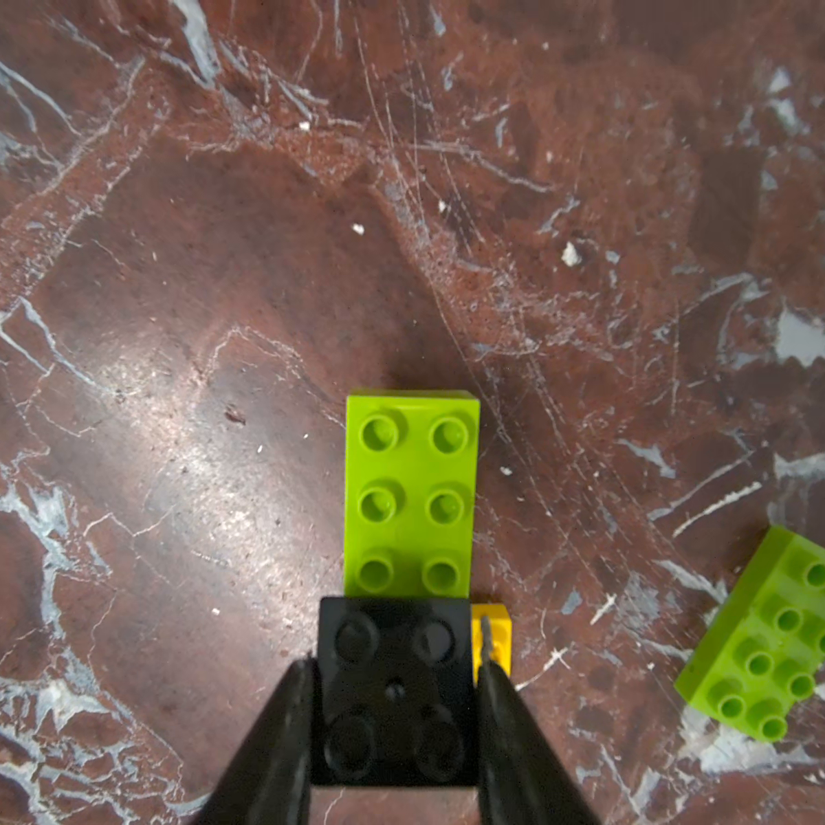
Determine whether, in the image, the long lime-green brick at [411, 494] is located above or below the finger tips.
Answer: above
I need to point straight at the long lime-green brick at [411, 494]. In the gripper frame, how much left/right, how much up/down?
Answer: right: 0.1 in, up: 0.9 in
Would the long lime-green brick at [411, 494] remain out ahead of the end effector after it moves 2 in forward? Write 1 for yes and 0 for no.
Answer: 0
